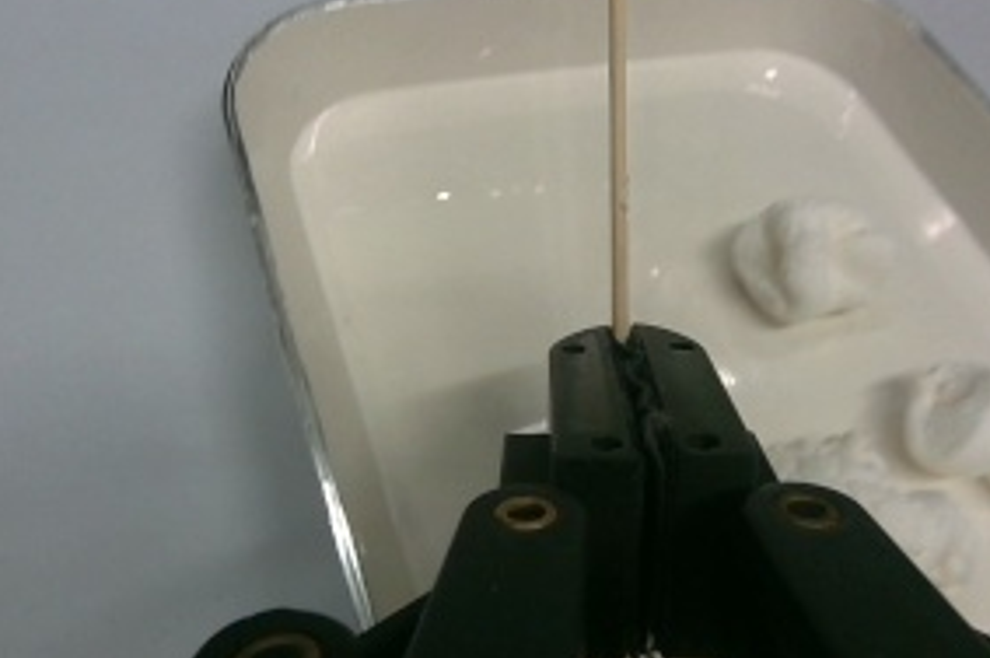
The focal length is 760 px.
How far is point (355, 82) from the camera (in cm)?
15.0
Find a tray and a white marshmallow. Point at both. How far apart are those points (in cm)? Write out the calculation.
Tray: pixel (418, 96), depth ~ 15.7 cm
White marshmallow: pixel (809, 253), depth ~ 13.5 cm
Difference across the image ~ 8.2 cm
Depth difference = 15.7 - 13.5 = 2.2 cm
Distance = sqrt(difference across the image**2 + depth difference**2) = sqrt(8.2**2 + 2.2**2) = 8.5 cm
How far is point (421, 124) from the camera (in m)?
0.154
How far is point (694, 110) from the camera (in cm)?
17.0
